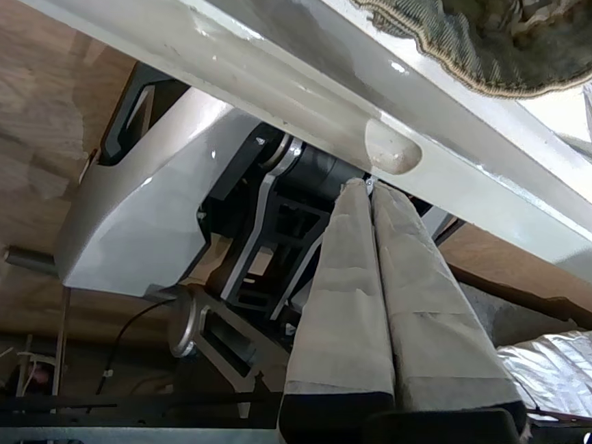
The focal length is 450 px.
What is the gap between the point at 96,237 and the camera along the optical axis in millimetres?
735

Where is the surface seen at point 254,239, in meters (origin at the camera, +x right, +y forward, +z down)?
(-0.067, 0.756, 0.030)

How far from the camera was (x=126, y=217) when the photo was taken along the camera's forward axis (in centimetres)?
69.4

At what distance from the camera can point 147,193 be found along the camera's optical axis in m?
0.65

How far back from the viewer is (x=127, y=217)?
0.69 metres

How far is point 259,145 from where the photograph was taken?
1.956 ft

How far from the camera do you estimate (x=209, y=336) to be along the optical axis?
2.683 feet

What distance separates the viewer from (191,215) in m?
0.71

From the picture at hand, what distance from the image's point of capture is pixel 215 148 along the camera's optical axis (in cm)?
58.0

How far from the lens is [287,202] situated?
0.70 metres
